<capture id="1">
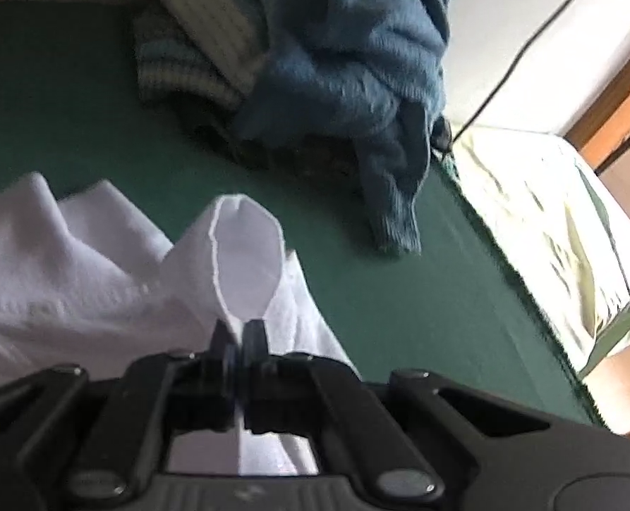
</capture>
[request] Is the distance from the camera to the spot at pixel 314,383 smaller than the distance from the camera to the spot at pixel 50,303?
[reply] Yes
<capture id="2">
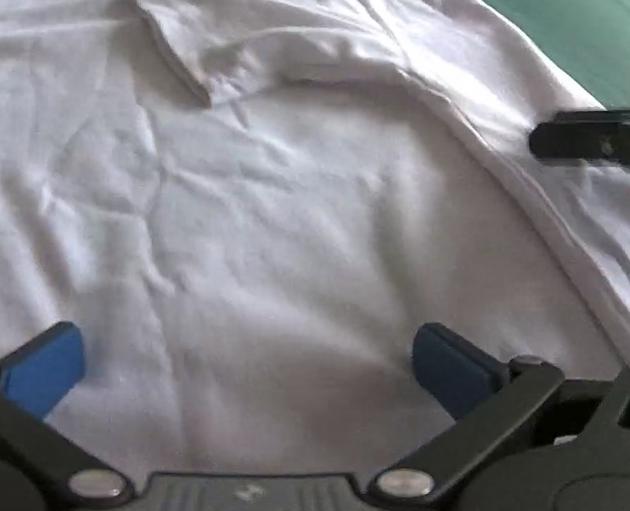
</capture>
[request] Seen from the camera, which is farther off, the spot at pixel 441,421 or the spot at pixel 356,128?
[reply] spot at pixel 356,128
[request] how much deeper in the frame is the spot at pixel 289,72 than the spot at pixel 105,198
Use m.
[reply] 0.050
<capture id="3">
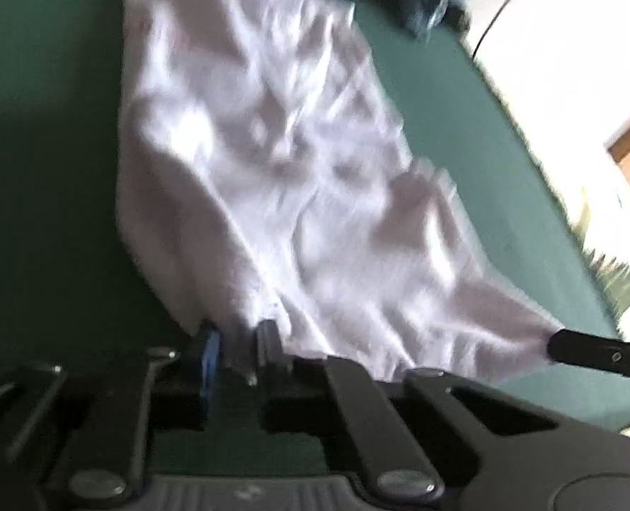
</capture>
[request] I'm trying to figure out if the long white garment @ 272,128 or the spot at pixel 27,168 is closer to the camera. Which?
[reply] spot at pixel 27,168
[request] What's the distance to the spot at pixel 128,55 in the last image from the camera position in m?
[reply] 0.294
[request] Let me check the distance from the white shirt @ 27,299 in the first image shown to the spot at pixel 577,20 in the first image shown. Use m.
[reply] 0.994
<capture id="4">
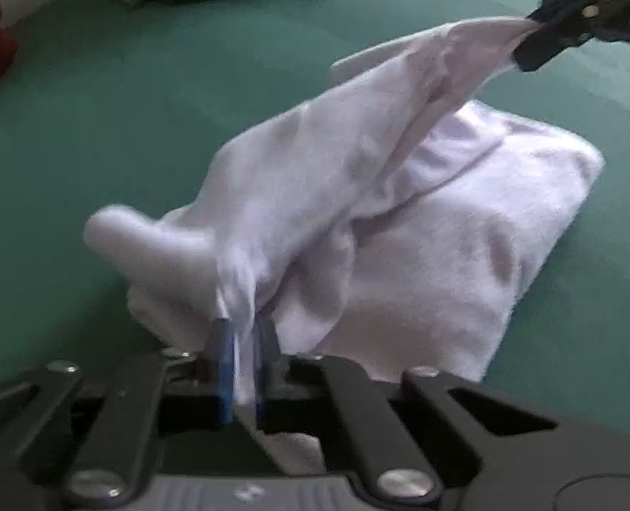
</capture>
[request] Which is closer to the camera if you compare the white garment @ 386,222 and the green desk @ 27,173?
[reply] white garment
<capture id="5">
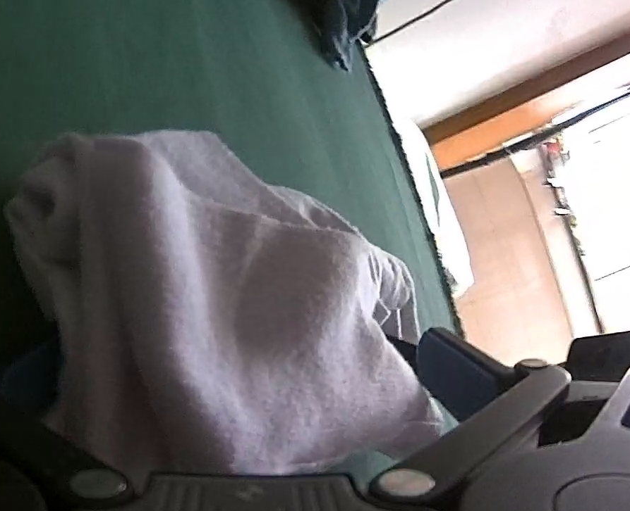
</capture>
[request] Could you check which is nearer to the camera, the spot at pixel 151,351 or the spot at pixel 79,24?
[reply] spot at pixel 151,351
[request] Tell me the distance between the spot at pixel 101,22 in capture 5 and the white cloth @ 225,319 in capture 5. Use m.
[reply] 0.171
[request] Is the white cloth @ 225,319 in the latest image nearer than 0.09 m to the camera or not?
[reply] No
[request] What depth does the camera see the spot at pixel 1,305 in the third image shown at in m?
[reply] 0.186
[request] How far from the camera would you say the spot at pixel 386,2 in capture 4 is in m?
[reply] 0.457
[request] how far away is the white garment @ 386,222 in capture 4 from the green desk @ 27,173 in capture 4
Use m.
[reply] 0.271
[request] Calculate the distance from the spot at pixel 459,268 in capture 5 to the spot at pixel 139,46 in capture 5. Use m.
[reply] 1.132
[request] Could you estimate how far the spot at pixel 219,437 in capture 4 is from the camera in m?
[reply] 0.223
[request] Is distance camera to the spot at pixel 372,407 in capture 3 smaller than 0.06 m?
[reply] No
